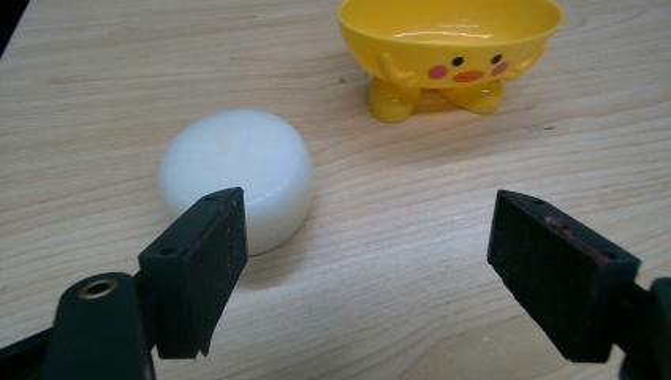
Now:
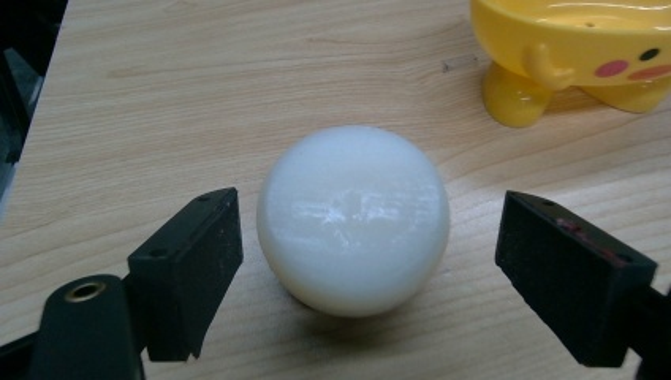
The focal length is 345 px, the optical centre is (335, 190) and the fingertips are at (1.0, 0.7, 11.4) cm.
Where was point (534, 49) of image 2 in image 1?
[381, 57]
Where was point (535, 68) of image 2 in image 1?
[387, 72]
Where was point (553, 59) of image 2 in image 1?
[396, 64]
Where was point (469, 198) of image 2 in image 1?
[347, 173]
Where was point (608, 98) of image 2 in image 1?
[461, 103]
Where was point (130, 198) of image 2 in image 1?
[58, 176]
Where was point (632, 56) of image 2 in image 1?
[446, 62]
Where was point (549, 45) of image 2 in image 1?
[390, 53]
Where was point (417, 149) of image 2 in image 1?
[291, 128]
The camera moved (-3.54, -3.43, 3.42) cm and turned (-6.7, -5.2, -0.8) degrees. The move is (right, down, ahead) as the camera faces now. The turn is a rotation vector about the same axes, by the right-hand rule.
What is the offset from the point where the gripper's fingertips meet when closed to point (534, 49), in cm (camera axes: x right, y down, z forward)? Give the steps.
Match in image 1: (381, 57)
Lens distortion: small
Without the rotation = (381, 57) rotated by (6.7, 5.2, 0.8) degrees = (419, 6)
Shift in x = 419 - 534 = -115 px
Pixels from centre = 419 - 335 = 84 px
Depth = (focal length * move right - pixels from centre * move ahead) / shift = (345 * (-3.54) - 84 * 3.42) / (-115) = (-1221.3 - 287.28) / (-115) = -1508.58 / (-115) = 13.1 cm
Right of the camera = (x - centre x) * depth / focal length = (534 - 335) * 13.1 / 345 = 7.6 cm
Down from the camera = (y - centre y) * depth / focal length = (49 - 190) * 13.1 / 345 = -5.4 cm
Offset = (right, down, depth) - fingertips = (7.6, -5.4, 13.1) - (1.0, 0.7, 11.4) = (6.6, -6.1, 1.7) cm
Is that point where the fingertips would close? no
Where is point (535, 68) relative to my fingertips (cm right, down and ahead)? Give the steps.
Match in image 1: (387, 72)
Lens distortion: small
Without the rotation = (387, 72) rotated by (6.7, 5.2, 0.8) degrees = (425, 23)
Shift in x = 425 - 535 = -110 px
Pixels from centre = 425 - 335 = 90 px
Depth = (focal length * move right - pixels from centre * move ahead) / shift = (345 * (-3.54) - 90 * 3.42) / (-110) = (-1221.3 - 307.8) / (-110) = -1529.1 / (-110) = 13.9 cm
Right of the camera = (x - centre x) * depth / focal length = (535 - 335) * 13.9 / 345 = 8.1 cm
Down from the camera = (y - centre y) * depth / focal length = (68 - 190) * 13.9 / 345 = -4.9 cm
Offset = (right, down, depth) - fingertips = (8.1, -4.9, 13.9) - (1.0, 0.7, 11.4) = (7.1, -5.6, 2.5) cm
Is that point where the fingertips would close? no
